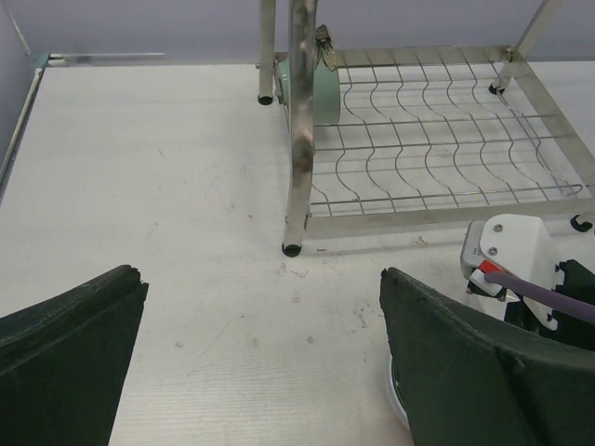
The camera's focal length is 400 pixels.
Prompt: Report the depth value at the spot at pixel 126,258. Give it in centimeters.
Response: 45.3 cm

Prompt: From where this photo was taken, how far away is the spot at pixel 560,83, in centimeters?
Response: 70.3 cm

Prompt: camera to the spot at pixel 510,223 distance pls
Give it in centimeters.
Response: 28.1 cm

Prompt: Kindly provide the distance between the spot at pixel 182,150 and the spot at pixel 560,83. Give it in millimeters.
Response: 636 mm

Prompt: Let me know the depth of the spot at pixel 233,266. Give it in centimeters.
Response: 46.1 cm

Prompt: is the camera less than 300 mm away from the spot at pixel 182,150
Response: no

